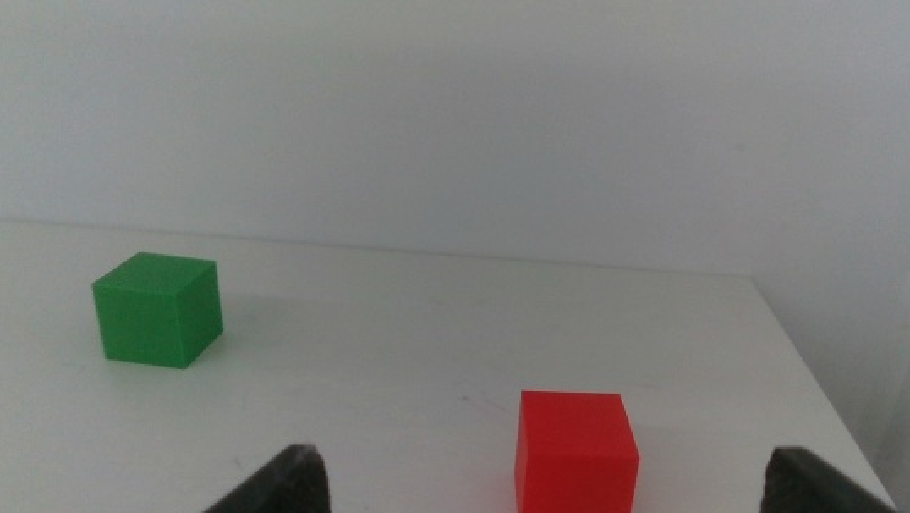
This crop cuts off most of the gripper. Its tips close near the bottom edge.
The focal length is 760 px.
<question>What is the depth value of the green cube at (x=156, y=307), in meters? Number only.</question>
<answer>0.458</answer>
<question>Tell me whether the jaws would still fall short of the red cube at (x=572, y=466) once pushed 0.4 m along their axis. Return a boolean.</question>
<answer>False</answer>
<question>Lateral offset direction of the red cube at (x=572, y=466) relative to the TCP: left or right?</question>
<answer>right</answer>
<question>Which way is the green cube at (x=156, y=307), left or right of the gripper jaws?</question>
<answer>left</answer>
